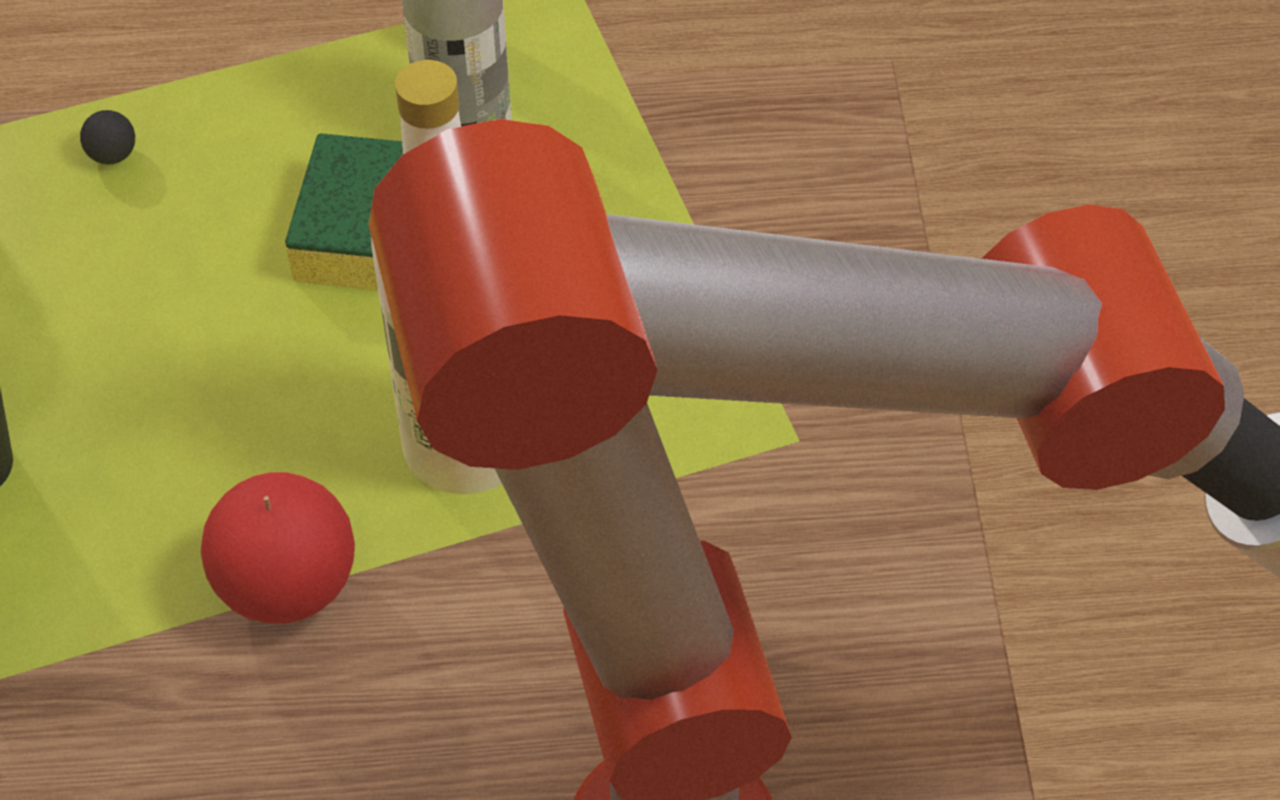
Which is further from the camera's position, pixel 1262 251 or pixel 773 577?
pixel 1262 251

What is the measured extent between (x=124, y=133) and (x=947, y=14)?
5.193 ft

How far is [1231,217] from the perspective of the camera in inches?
105.13

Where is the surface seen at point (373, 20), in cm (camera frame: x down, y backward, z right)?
(-46.8, -286.9, -32.8)

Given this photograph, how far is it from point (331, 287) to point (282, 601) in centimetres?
26.2

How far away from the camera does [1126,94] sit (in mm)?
2787

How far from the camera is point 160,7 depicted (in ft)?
9.465

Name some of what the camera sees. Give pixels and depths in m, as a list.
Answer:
- ball [107,137]: 1.481 m

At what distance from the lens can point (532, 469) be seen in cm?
85.5

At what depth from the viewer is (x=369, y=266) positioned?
142.4 cm

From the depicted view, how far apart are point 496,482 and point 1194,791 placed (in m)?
1.128

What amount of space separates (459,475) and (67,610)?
23.2 cm

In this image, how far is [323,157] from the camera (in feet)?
4.785

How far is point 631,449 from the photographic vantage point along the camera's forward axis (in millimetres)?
869

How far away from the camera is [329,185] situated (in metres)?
1.445

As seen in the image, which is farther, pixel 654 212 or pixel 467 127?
pixel 654 212

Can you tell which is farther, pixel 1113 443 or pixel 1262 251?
pixel 1262 251

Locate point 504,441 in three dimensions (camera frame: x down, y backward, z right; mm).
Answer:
(14, -807, -47)
